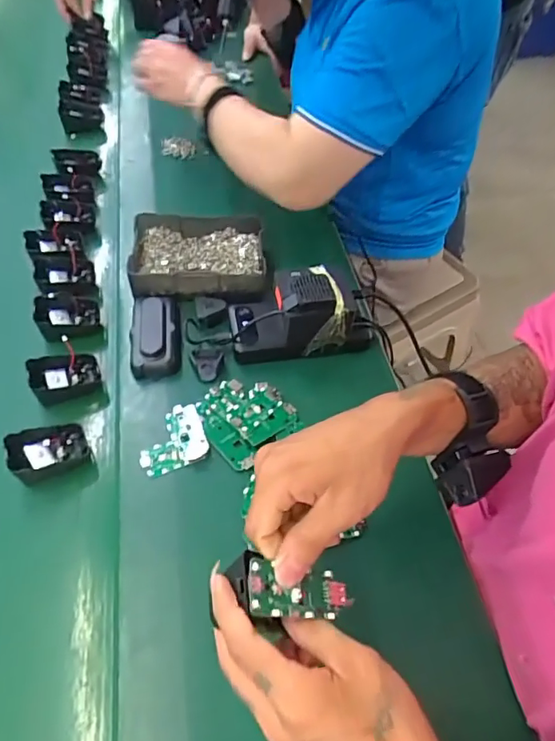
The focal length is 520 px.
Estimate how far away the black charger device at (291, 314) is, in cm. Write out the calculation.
Edges: (229, 322), (361, 305)
Actual span ≈ 14.4 cm
Apparent span = sqrt((361 - 229)^2 + (322 - 305)^2) = 133 px
Depth = focal length * actual span / apparent span = 520 * 14.4 / 133 = 56.3 cm
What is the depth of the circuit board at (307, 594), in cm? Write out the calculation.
Edges: (248, 593), (352, 600)
Actual span ≈ 6.3 cm
Apparent span = sqrt((352 - 248)^2 + (600 - 593)^2) = 104 px
Depth = focal length * actual span / apparent span = 520 * 6.3 / 104 = 31.5 cm
